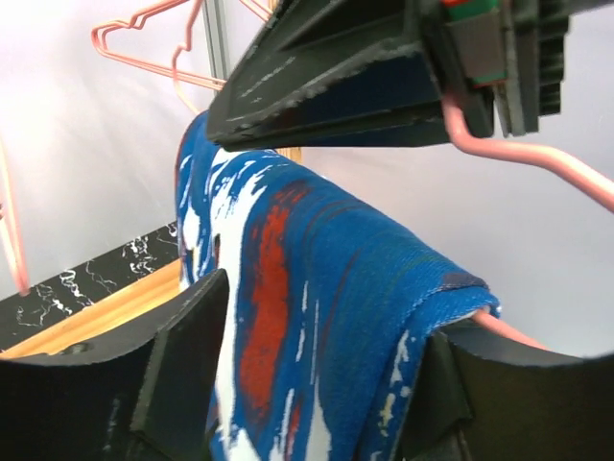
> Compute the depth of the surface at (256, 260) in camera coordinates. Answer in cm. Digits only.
15.7
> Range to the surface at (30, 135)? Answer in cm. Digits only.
58.6
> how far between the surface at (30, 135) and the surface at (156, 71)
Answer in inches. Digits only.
10.0
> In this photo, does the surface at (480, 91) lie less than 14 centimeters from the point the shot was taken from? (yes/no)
yes
